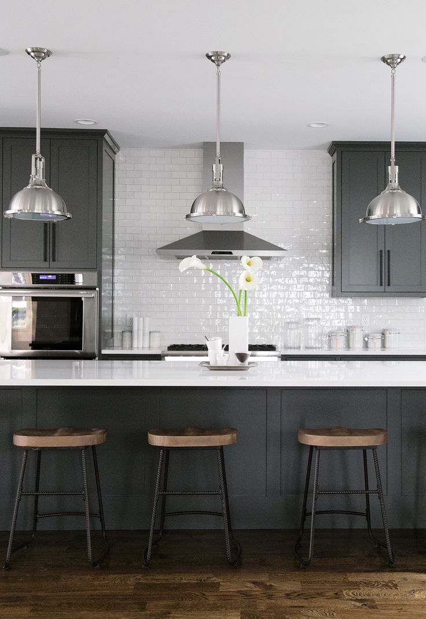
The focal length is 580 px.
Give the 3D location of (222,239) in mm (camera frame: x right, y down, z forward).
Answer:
(85, -627, 5234)

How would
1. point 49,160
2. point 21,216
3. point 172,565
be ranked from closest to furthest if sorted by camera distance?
point 172,565 → point 21,216 → point 49,160

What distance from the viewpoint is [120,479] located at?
3428mm

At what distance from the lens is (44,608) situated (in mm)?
2562

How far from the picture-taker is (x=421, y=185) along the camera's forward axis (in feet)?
17.4

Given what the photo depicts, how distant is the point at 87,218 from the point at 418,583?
372cm

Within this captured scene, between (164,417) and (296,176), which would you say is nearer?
(164,417)

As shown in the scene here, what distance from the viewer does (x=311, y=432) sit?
3021 mm

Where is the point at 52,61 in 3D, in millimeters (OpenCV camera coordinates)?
(-981, -1522, 3586)

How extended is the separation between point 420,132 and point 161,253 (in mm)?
2477

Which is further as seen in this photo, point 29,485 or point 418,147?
point 418,147

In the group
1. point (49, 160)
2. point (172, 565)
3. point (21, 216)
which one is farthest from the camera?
point (49, 160)

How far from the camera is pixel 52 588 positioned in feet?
9.03

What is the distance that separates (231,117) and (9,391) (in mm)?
2733

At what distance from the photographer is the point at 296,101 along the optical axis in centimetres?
430

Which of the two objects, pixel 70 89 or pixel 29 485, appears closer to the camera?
pixel 29 485

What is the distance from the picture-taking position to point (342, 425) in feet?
11.2

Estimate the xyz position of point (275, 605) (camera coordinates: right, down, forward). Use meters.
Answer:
(0.28, 1.32, 2.60)

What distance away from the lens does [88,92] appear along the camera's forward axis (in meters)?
4.13

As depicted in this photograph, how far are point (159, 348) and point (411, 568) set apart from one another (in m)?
3.04

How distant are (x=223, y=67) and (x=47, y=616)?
10.4ft

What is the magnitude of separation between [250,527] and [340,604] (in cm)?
92

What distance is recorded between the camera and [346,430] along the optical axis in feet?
10.2
